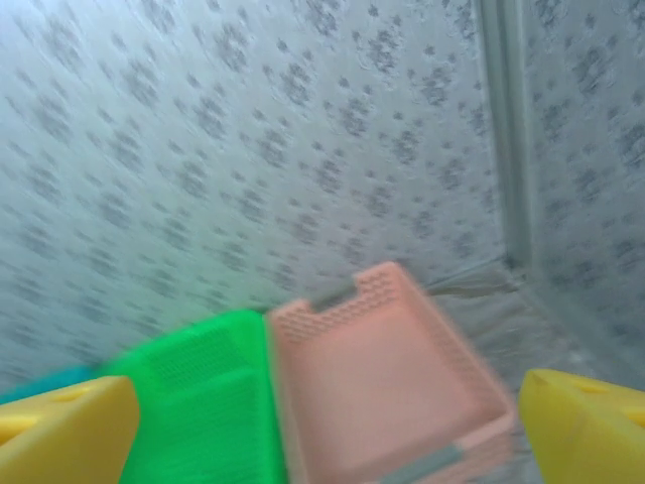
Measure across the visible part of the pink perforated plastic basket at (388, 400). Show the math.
True span ~ 22.6 cm
Edge pixels: (277, 396), (484, 363)
Span in the image = sqrt((484 - 277)**2 + (396 - 363)**2) = 210 px
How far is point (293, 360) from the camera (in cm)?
58.3
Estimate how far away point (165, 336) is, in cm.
59.3
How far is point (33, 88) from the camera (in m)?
0.453
